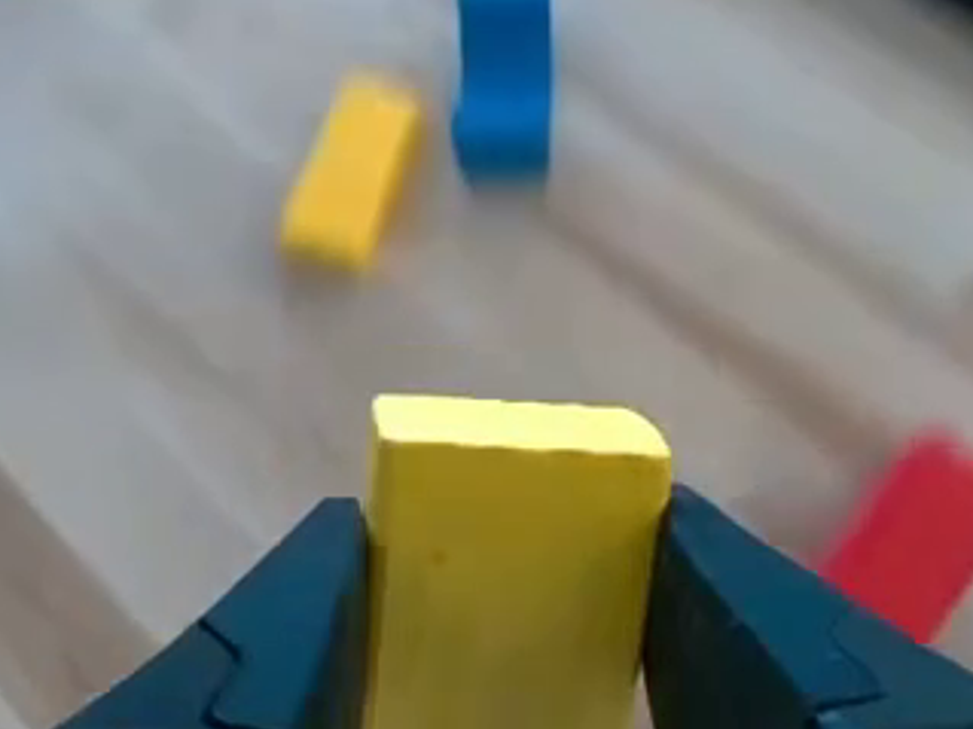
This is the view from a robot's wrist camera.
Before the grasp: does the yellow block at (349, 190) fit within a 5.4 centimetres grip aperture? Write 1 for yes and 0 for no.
1
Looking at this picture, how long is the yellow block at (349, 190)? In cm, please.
Around 6.6 centimetres, longest side.
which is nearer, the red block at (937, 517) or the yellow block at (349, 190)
Closer: the red block
